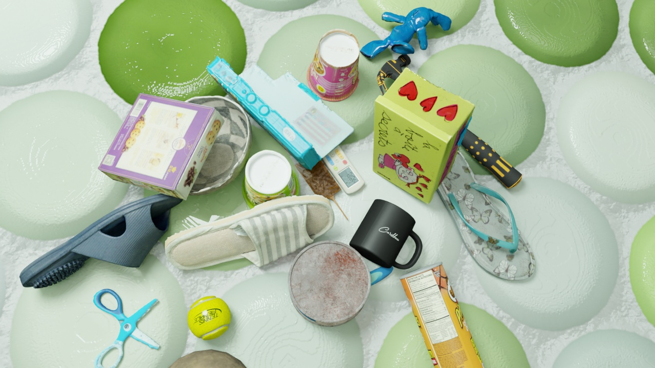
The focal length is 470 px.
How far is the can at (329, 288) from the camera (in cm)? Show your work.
Endpoints: (329, 241), (329, 326)
True span: about 13.7 cm
Span in pixels = 326 - 241 = 85 px
Distance from the camera = focal length * true span / span in pixels = 470 * 13.7 / 85 = 75.8 cm
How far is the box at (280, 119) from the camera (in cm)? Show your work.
Endpoints: (217, 57), (321, 158)
True span: about 25.1 cm
Span in pixels = sqrt((321 - 217)^2 + (158 - 57)^2) = 145 px
Distance from the camera = focal length * true span / span in pixels = 470 * 25.1 / 145 = 81.4 cm
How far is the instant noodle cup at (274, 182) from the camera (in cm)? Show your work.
Endpoints: (263, 150), (262, 203)
True span: about 8.6 cm
Span in pixels = sqrt((263 - 262)^2 + (203 - 150)^2) = 53 px
Distance from the camera = focal length * true span / span in pixels = 470 * 8.6 / 53 = 76.3 cm
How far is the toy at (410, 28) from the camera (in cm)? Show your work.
Endpoints: (360, 51), (450, 20)
True span: about 17.5 cm
Span in pixels = sqrt((450 - 360)^2 + (51 - 20)^2) = 95 px
Distance from the camera = focal length * true span / span in pixels = 470 * 17.5 / 95 = 86.6 cm
